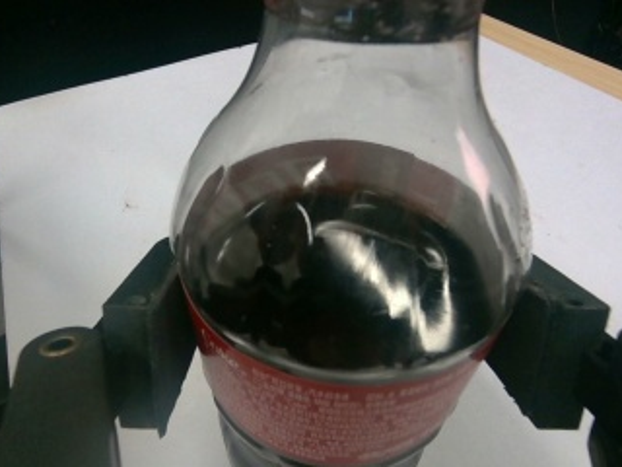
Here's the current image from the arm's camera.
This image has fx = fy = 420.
[request] What is the depth value of the point at (510, 71) (centimetres)?
[reply] about 42.0 cm
[request] At what distance from the camera does the point at (496, 275) appear (centimetres)?
[reply] about 6.9 cm
[request] Tell me by how much the point at (2, 220) is farther from the camera than the point at (103, 357). (Unit: centimetres)
[reply] about 22.3 cm
[request] What depth would a depth sensor at the camera report for the point at (346, 78) (centimetres)?
[reply] about 5.9 cm
[request] Tell me if the point at (483, 240) is nearer to the camera than 10 cm. Reply YES or NO.
[reply] YES
[request] distance camera the point at (461, 172)
(Unit: centimetres)
[reply] about 6.4 cm
